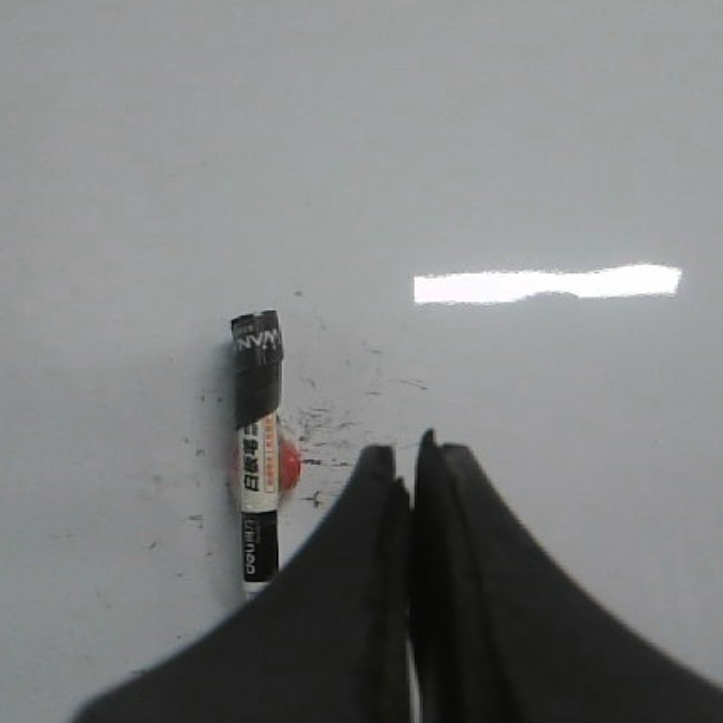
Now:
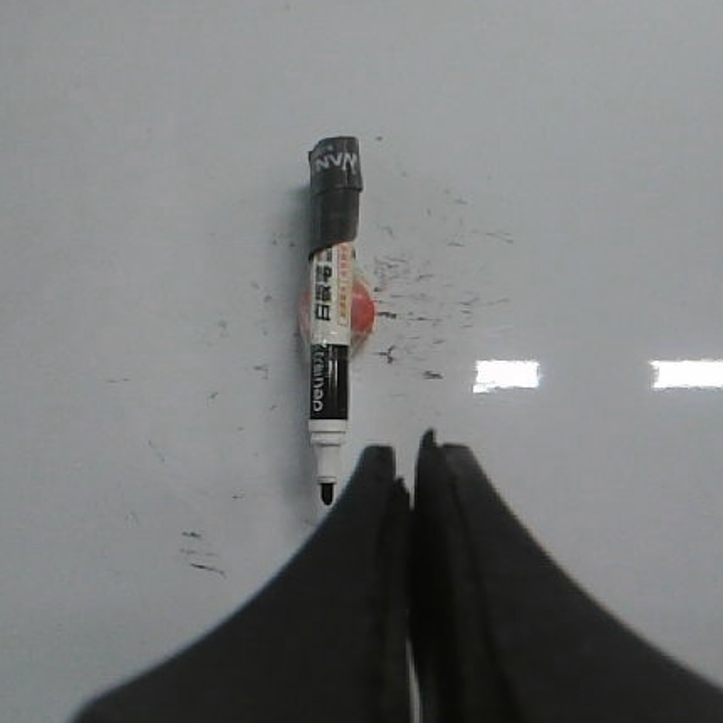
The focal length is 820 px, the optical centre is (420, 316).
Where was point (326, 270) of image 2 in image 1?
[252, 444]
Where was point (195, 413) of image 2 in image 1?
[136, 562]
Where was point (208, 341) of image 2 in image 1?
[145, 495]
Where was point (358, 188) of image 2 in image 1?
[279, 361]
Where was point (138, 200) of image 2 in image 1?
[68, 363]
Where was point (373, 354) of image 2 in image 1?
[300, 500]
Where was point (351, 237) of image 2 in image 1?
[275, 407]
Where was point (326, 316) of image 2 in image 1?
[254, 486]
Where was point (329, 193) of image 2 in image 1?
[252, 373]
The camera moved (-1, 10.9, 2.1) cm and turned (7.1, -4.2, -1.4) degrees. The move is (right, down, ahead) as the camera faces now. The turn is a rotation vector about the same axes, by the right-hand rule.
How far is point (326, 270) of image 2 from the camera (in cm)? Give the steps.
In image 1: (252, 444)
Lens distortion: small
Without the rotation = (252, 444) rotated by (-7.1, 4.2, 1.4) degrees = (306, 545)
Shift in y = 545 − 270 = 275 px
Pixels from centre = 545 − 316 = 229 px
Depth = (focal length × move down − pixels from centre × move ahead) ÷ shift = (820 × 10.9 − 229 × 2.1) ÷ 275 = (8938 − 480.9) ÷ 275 = 8457.1 ÷ 275 = 30.8 cm
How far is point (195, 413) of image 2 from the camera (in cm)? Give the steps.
In image 1: (136, 562)
Lens distortion: small
Without the rotation = (136, 562) rotated by (-7.1, 4.2, 1.4) degrees = (183, 664)
Shift in y = 664 − 413 = 251 px
Pixels from centre = 664 − 316 = 348 px
Depth = (focal length × move down − pixels from centre × move ahead) ÷ shift = (820 × 10.9 − 348 × 2.1) ÷ 251 = (8938 − 730.8) ÷ 251 = 8207.2 ÷ 251 = 32.7 cm
